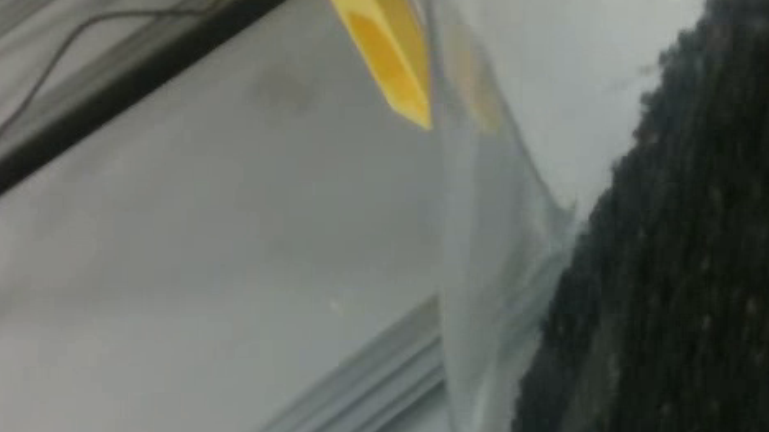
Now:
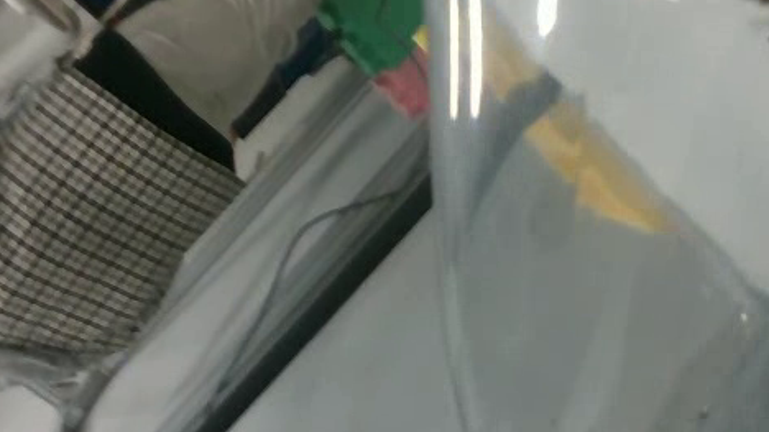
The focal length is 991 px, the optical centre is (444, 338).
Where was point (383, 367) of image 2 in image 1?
[146, 211]
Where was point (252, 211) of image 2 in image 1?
[25, 14]
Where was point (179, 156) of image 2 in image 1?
out of view
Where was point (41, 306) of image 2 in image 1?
out of view
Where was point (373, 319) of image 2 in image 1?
[144, 159]
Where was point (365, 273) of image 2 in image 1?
[156, 88]
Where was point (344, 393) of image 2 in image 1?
[97, 229]
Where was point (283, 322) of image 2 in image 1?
[52, 118]
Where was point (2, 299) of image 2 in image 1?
out of view
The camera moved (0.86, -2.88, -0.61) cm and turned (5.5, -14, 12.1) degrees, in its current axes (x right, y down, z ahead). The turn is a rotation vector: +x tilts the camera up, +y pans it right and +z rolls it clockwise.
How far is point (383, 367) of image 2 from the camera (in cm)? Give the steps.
Match in image 1: (146, 211)
Lens distortion: small
Corrected for the turn = (146, 211) rotated by (-5.5, 14, -12.1) degrees = (387, 347)
Shift in y = 347 - 367 = -20 px
Pixels from centre = 347 - 338 = 9 px
Depth = (focal length × move down - pixels from centre × move ahead) / shift = (991 × (-2.88) - 9 × (-0.61)) / (-20) = (-2854.08 - (-5.49)) / (-20) = -2848.59 / (-20) = 142.4 cm
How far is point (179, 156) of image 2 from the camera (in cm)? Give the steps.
Match in image 1: out of view, so can't triangulate
Estimated depth ≈ 127.7 cm
